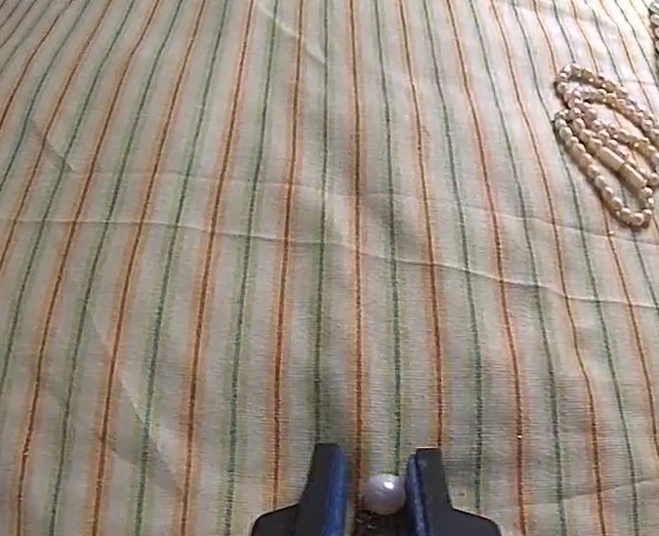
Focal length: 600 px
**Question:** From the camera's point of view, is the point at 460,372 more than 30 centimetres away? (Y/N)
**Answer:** N

